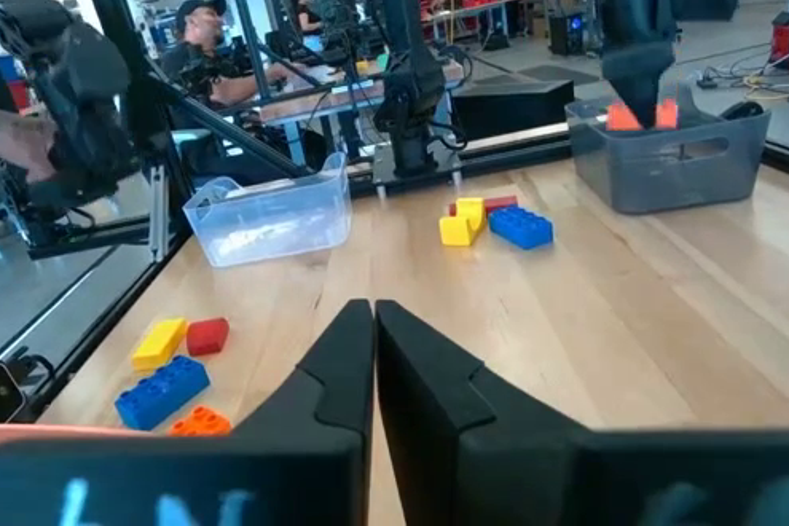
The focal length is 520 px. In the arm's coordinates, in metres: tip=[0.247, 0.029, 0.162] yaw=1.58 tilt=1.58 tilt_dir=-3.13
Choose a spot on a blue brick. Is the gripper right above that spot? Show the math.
Blue brick: pixel (163, 391)
Going straight down, the gripper lands: below the image
Offset right in the image: about -0.176 m
Offset up in the image: about 0.224 m
Image right, in the arm's axes = (cos(yaw), sin(yaw)) = (cos(1.58), sin(1.58)) = (-0.009, 1.000)
Image up, in the arm's axes = (-sin(yaw), cos(yaw)) = (-1.000, -0.009)
Move = offset right * image right + offset up * image up = -0.176 * (-0.009, 1.000) + 0.224 * (-1.000, -0.009) = (-0.222, -0.178) m
Goal = tip + move = (0.247, 0.029) + (-0.222, -0.178) = (0.025, -0.149) m
Length of the move = sqrt((-0.222)^2 + (-0.178)^2) = 0.285 m
Lined up (within 0.02 m)? 0.285 >= 0.02, so no
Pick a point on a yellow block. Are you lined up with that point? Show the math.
Yellow block: pixel (166, 333)
Going straight down, the gripper lands: below the image
Offset right in the image: about -0.201 m
Offset up in the image: about 0.311 m
Image right, in the arm's axes = (cos(yaw), sin(yaw)) = (cos(1.58), sin(1.58)) = (-0.009, 1.000)
Image up, in the arm's axes = (-sin(yaw), cos(yaw)) = (-1.000, -0.009)
Move = offset right * image right + offset up * image up = -0.201 * (-0.009, 1.000) + 0.311 * (-1.000, -0.009) = (-0.309, -0.204) m
Goal = tip + move = (0.247, 0.029) + (-0.309, -0.204) = (-0.062, -0.175) m
Length of the move = sqrt((-0.309)^2 + (-0.204)^2) = 0.370 m
Lined up (within 0.02 m)? 0.370 >= 0.02, so no
